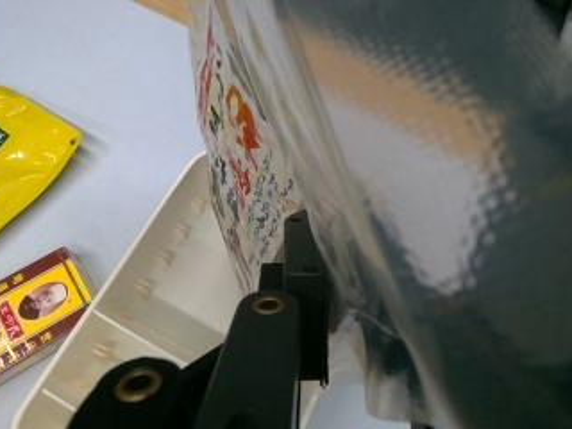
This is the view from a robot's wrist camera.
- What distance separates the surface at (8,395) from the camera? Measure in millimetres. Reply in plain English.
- The estimated depth of the surface at (8,395) from the camera is 271 millimetres.
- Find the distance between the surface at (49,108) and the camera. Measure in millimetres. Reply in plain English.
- Seen from the camera, the surface at (49,108) lies at a depth of 353 millimetres.
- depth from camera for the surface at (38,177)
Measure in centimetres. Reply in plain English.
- Measured from the camera, the surface at (38,177) is 31.7 centimetres away.
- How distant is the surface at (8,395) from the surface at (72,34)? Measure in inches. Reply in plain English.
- Between the surface at (72,34) and the surface at (8,395), the distance is 12.6 inches.
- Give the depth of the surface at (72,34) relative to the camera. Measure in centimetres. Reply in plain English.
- The range from the camera to the surface at (72,34) is 38.4 centimetres.
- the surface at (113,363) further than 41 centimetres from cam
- No.
